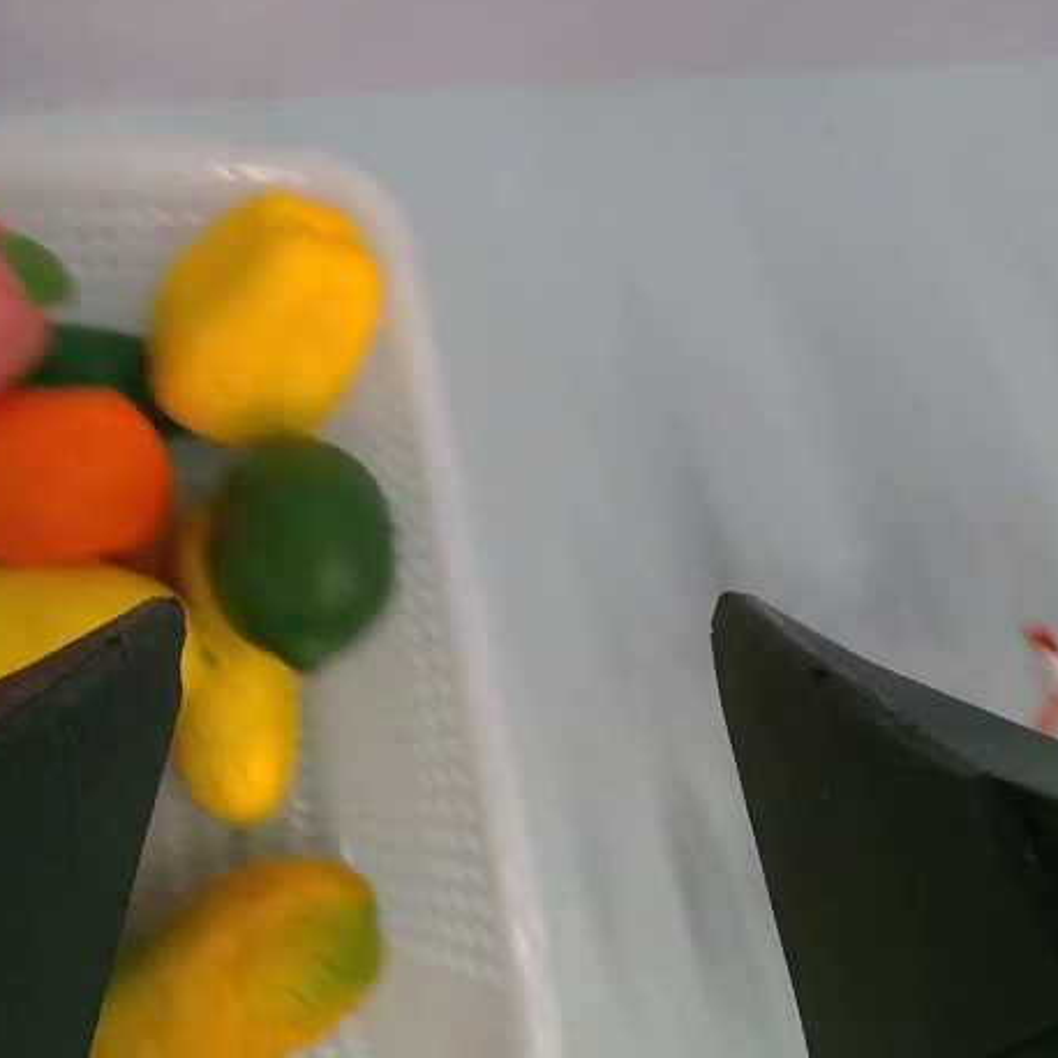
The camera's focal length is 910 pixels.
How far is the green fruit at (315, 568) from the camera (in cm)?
31.4
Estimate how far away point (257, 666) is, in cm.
32.6
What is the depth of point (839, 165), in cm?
54.7
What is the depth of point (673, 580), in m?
0.444
